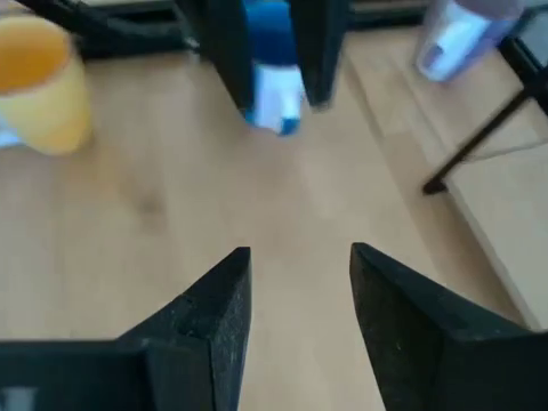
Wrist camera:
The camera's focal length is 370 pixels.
| the blue mug at (270, 63) distance from viewpoint | 32.9 cm |
| camera depth of point (300, 380) | 29.8 cm |
| closer one (point (111, 279), point (438, 349)) | point (438, 349) |
| range to point (18, 131) | 30.5 cm |
